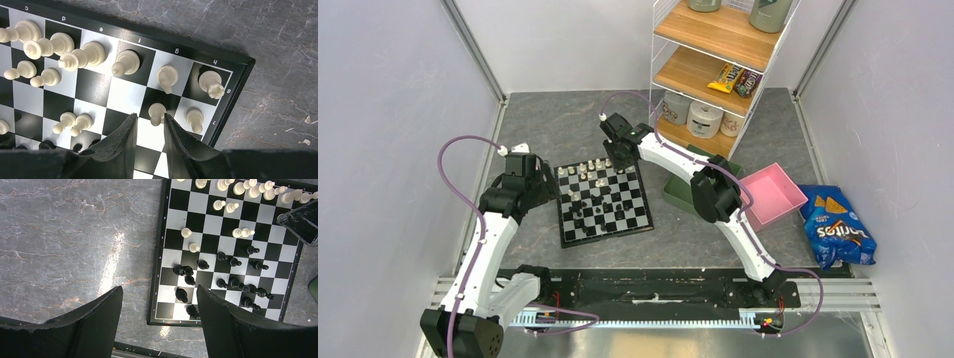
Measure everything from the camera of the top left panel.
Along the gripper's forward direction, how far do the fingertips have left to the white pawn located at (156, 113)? 0.6 centimeters
